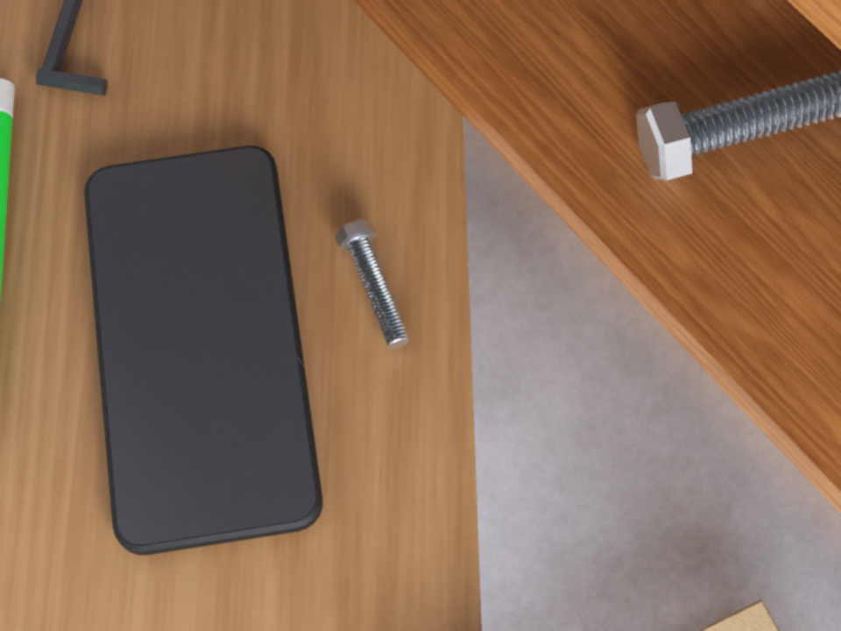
estimated width of the phone	0.068 m
